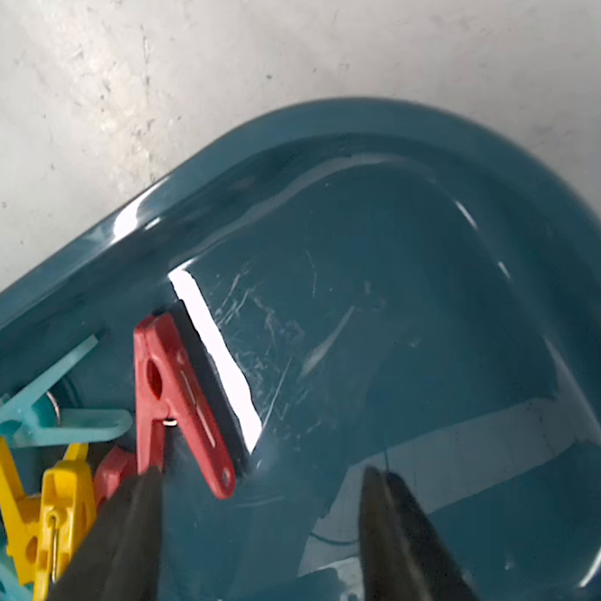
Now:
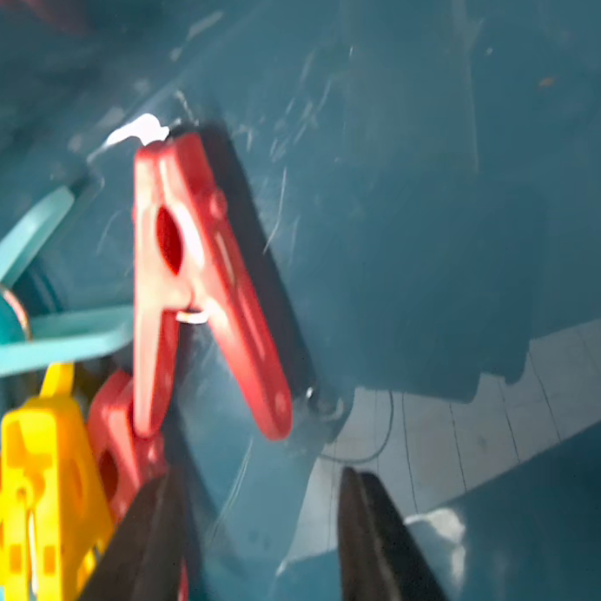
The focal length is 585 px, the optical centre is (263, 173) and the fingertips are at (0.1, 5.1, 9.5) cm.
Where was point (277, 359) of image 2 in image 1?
[224, 447]
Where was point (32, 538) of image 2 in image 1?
[54, 547]
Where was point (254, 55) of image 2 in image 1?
[204, 274]
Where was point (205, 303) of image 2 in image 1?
[175, 414]
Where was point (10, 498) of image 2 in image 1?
[43, 522]
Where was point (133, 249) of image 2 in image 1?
[133, 380]
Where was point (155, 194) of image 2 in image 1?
[145, 351]
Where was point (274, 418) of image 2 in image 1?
[221, 484]
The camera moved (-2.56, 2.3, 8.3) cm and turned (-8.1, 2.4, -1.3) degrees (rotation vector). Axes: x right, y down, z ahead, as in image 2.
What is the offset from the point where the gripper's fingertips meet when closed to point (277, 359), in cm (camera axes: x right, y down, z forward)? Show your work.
Same point in image 1: (224, 447)
Lens distortion: small
With the camera's turn undone = (224, 447) rotated by (8.1, -2.4, 1.3) degrees = (197, 351)
Disparity in x = 197 - 277 = -80 px
Pixels from centre = 197 - 263 = -66 px
Depth = (focal length * move right - pixels from centre * move ahead) / disparity = (585 * (-2.56) - (-66) * 8.3) / (-80) = (-1497.6 - (-547.8)) / (-80) = -949.8 / (-80) = 11.9 cm
Right of the camera ~ 0.3 cm
Down from the camera ~ 3.5 cm
From the fingertips = (right, down, depth) - fingertips = (0.3, 3.5, 11.9) - (0.1, 5.1, 9.5) = (0.2, -1.6, 2.4) cm
If I closed now, would that point be between the fingertips? no
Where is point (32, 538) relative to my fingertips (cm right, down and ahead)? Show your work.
Same point in image 1: (54, 547)
Lens distortion: small, but non-square pixels can throw off triangulation
Estimated depth ~ 10.6 cm
Right of the camera ~ -4.2 cm
Down from the camera ~ 6.2 cm
From the fingertips = (right, down, depth) - fingertips = (-4.2, 6.2, 10.6) - (0.1, 5.1, 9.5) = (-4.3, 1.1, 1.1) cm
If I closed now, would that point be between the fingertips? maybe
